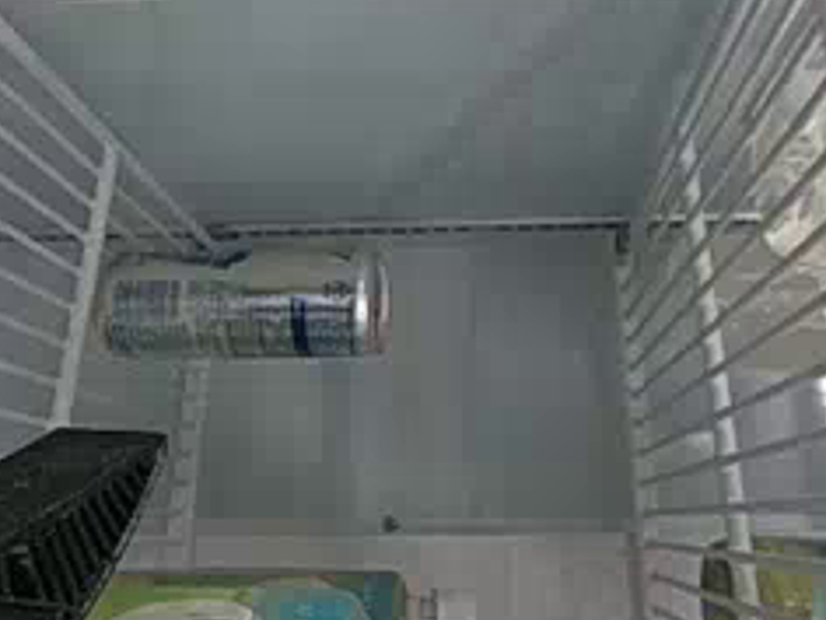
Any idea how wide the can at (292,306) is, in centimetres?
4.6 cm
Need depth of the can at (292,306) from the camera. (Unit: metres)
0.351 m
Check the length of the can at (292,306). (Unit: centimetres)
13.6 cm
